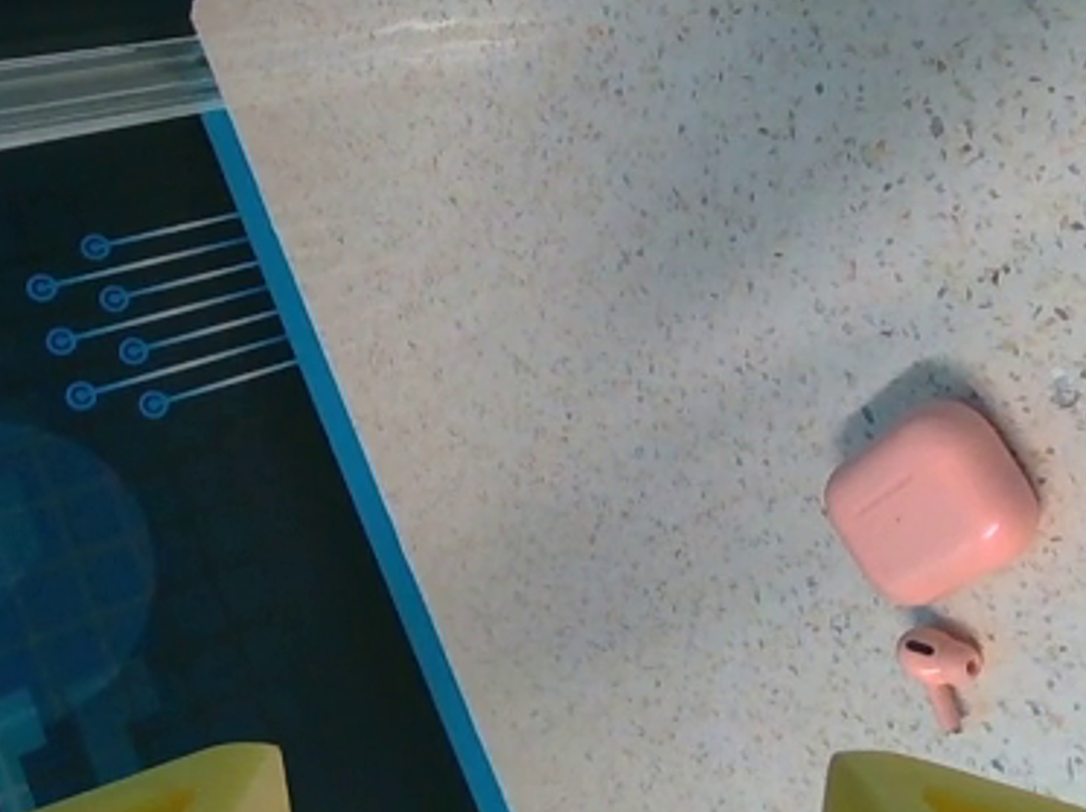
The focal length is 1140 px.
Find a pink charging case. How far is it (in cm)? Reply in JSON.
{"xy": [930, 510], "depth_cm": 28.9}
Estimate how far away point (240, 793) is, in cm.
8.2
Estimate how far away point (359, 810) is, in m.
0.691
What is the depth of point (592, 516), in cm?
47.2
